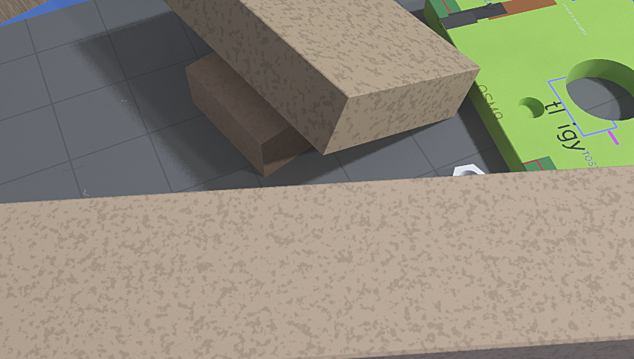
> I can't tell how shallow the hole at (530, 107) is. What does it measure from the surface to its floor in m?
0.006
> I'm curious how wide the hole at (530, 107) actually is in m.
0.014
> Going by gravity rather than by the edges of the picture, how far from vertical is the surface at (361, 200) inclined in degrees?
90
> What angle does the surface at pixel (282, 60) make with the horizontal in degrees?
64
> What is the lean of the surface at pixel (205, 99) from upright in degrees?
0
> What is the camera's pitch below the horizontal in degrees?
56
